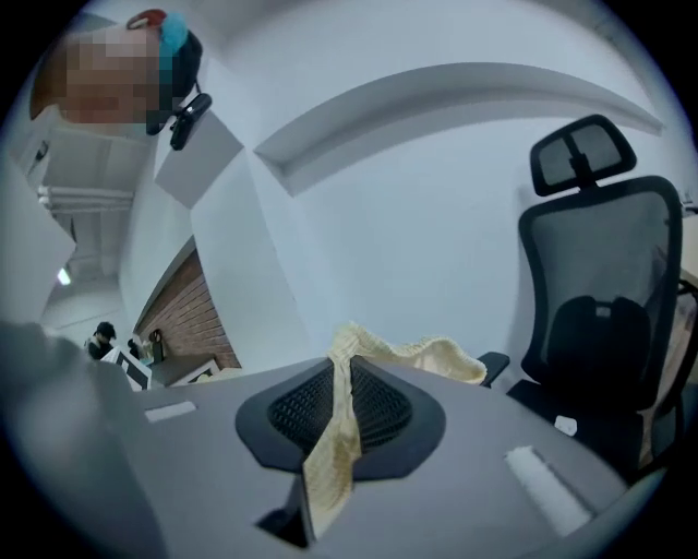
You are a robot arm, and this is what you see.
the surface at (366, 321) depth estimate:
0.572 m
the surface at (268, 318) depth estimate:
0.460 m
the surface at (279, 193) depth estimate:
0.510 m
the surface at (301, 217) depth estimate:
0.567 m
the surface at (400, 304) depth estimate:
0.533 m
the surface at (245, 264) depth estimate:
0.452 m
